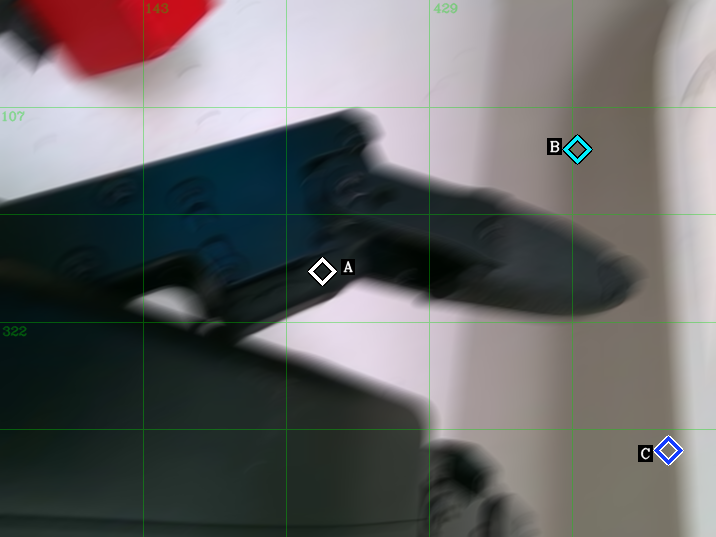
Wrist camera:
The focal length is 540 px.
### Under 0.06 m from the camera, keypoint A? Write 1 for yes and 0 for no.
0

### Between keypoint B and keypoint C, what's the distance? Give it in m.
0.536 m.

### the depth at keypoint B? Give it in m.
0.956 m.

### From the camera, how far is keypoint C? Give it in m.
0.673 m.

